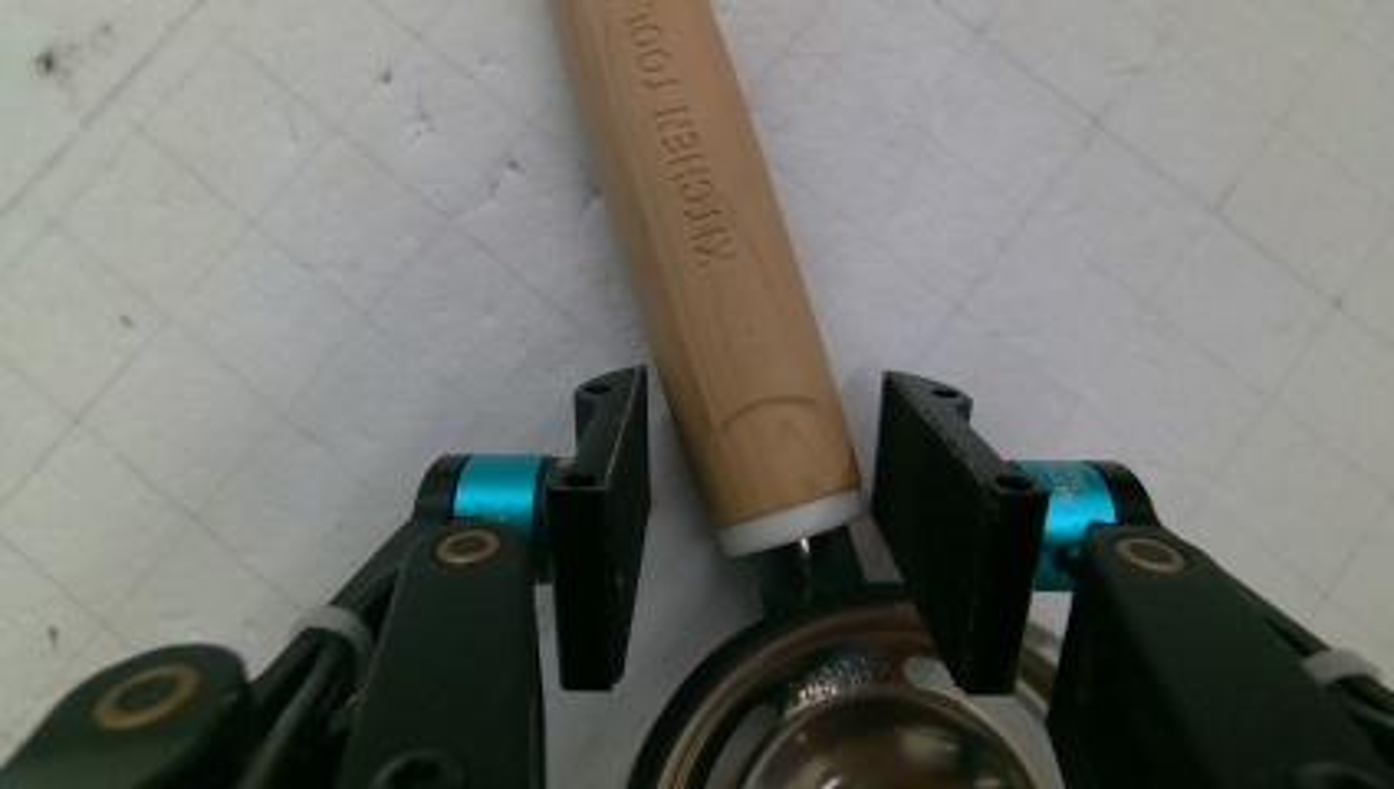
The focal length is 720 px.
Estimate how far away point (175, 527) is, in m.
0.11
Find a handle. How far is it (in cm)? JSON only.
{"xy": [675, 146], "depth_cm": 9.6}
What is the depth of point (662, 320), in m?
0.10
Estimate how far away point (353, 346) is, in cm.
11.0
